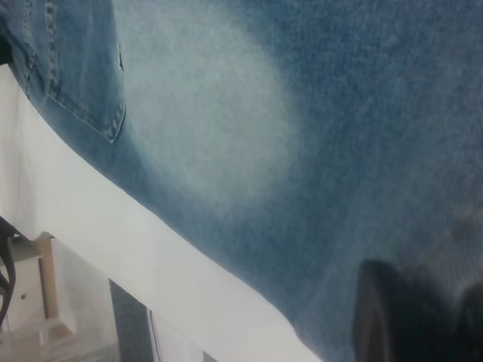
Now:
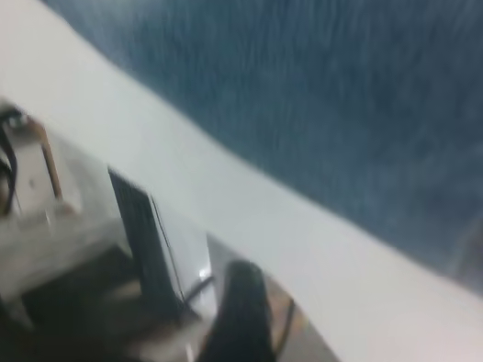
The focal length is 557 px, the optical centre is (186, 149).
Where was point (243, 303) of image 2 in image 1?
on the gripper
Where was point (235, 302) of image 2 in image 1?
on the gripper
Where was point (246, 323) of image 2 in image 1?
on the gripper
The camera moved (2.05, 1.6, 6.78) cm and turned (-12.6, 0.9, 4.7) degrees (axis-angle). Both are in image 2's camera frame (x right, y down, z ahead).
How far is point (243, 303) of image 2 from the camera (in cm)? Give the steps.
In image 1: it moves with the camera, so can't triangulate
Depth by eye ≈ 10.3 cm
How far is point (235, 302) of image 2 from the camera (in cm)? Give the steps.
In image 1: it moves with the camera, so can't triangulate
Depth by eye ≈ 10.3 cm
